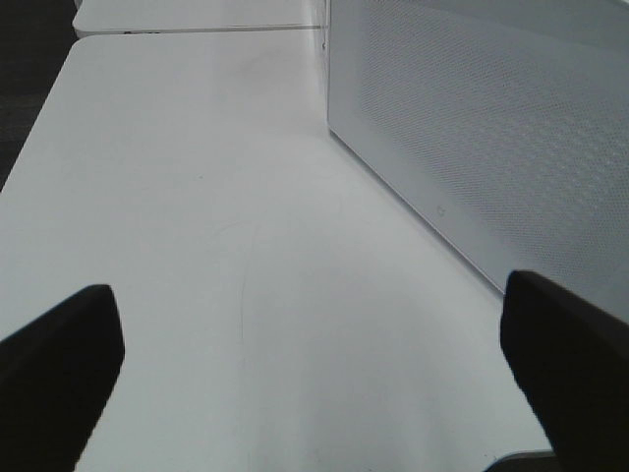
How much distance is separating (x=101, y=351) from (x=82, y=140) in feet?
1.589

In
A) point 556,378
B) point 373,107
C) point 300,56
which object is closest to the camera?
point 556,378

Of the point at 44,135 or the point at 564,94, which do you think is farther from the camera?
the point at 44,135

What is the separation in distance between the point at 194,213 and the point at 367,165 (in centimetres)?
18.0

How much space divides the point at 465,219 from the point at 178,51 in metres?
0.453

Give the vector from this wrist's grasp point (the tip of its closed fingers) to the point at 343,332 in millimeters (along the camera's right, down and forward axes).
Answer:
(24, 60, 257)

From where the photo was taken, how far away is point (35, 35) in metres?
1.891

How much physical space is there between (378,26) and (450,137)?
0.107 m

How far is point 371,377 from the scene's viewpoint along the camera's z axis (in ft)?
1.161

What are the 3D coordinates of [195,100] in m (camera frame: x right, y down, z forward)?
(-0.140, -0.135, 0.578)

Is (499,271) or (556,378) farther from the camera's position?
(499,271)

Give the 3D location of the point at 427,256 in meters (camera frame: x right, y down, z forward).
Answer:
(0.100, 0.036, 0.423)

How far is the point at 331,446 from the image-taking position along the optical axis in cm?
32.3

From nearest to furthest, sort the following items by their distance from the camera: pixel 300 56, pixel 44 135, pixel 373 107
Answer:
pixel 373 107 → pixel 44 135 → pixel 300 56

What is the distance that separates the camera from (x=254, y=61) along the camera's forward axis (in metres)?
0.631

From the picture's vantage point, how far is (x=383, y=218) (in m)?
0.453

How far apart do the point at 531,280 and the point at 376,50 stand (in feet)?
1.074

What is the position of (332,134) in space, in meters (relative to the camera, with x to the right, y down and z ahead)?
(0.022, -0.088, 0.533)

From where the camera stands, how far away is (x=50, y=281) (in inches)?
16.24

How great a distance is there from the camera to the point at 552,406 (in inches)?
4.05

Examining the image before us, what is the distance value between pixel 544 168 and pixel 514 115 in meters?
0.038

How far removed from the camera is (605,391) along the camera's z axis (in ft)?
0.279

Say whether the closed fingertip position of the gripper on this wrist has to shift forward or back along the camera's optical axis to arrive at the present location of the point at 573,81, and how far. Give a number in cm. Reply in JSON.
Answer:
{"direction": "forward", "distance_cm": 14.3}

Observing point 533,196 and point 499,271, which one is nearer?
point 533,196

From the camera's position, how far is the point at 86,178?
49.6 centimetres

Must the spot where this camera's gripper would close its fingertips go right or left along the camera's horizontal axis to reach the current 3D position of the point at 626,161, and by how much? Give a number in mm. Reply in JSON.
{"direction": "right", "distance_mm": 164}

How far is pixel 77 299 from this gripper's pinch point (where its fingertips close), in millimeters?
55
